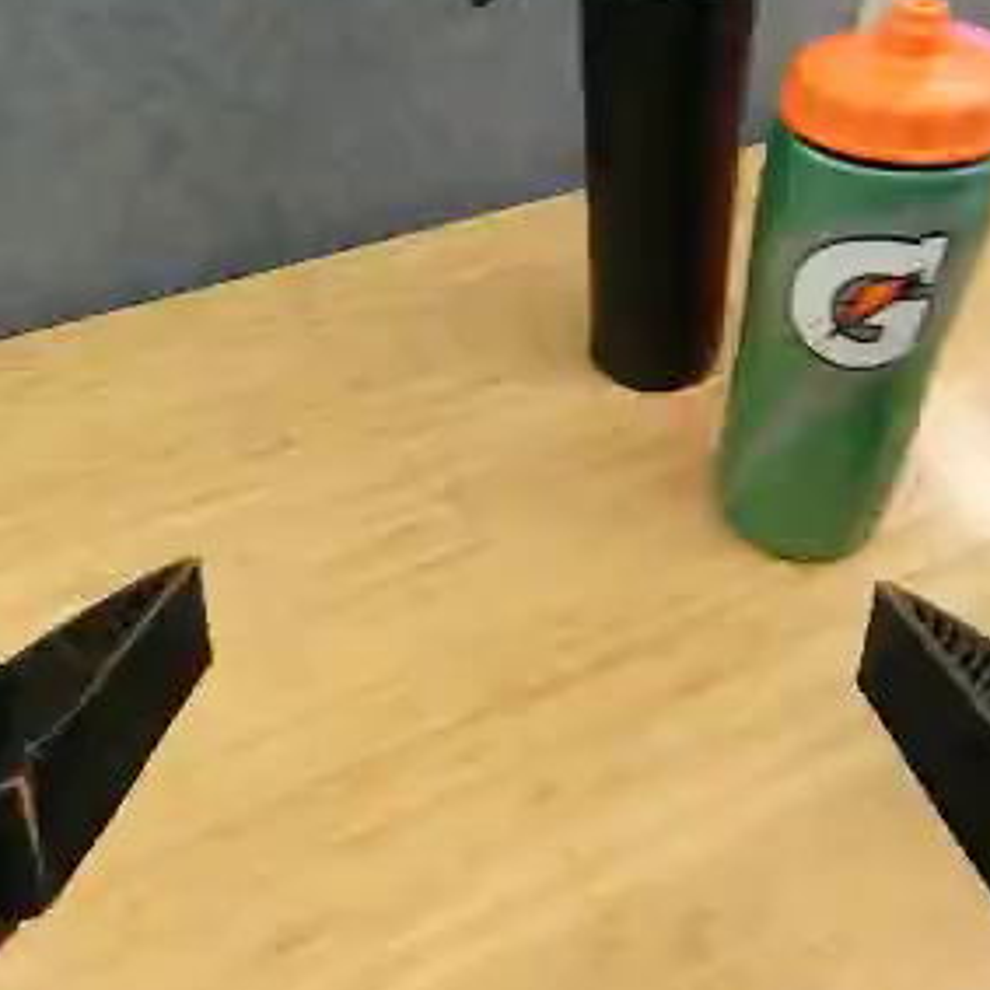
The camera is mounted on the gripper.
If the right half of the photo were blacked out, could you still see the white logo?
Answer:
No.
After a quarter turn to the left, which edge would the white logo be closer to, the bottom or top?
Answer:
Top.
